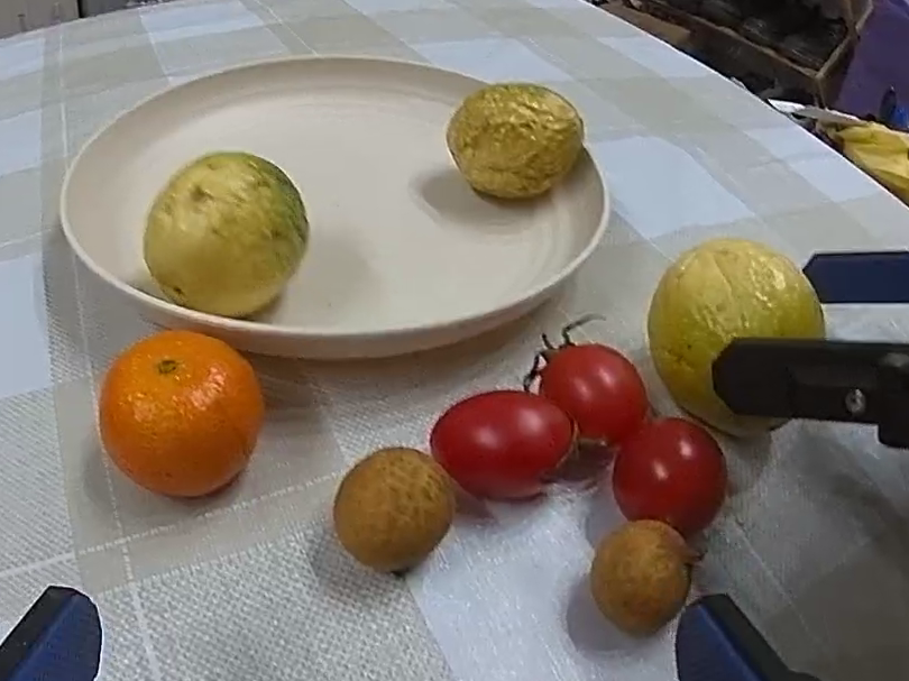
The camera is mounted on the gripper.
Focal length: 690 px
After a horizontal flip of the image, would the yellow-green fruit seen at <225, 239> sit on the left side of the red tomato seen at <673, 467>? no
A person stands opposite the camera, facing it. Is 'reach right from the yellow-green fruit seen at <225, 239>' the right advice for getting the red tomato seen at <673, 467>? no
In image coordinates where y increases downward, which object has the bigger y value: the red tomato seen at <673, 467> or the yellow-green fruit seen at <225, 239>? the red tomato
